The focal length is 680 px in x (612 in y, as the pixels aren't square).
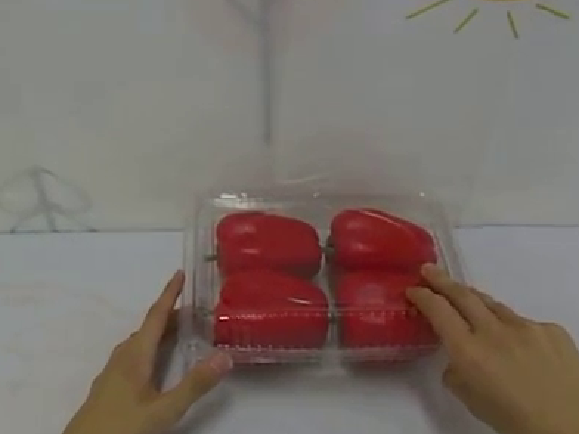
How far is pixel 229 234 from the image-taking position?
1.849 feet

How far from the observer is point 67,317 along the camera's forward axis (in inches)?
22.85

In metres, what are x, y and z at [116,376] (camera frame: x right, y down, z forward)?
(-0.122, 0.125, 0.472)

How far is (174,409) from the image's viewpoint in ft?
1.541

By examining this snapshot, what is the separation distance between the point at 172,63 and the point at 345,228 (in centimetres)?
21.4

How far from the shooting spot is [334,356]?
0.539m

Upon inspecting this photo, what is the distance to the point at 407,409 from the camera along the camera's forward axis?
524mm

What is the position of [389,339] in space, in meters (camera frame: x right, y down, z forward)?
(0.075, 0.104, 0.530)

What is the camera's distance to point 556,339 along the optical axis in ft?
1.430

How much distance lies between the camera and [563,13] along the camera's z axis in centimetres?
51.2

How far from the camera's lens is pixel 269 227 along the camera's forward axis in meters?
0.574

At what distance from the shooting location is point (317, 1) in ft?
1.611

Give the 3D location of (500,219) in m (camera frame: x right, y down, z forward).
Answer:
(0.197, 0.002, 0.659)
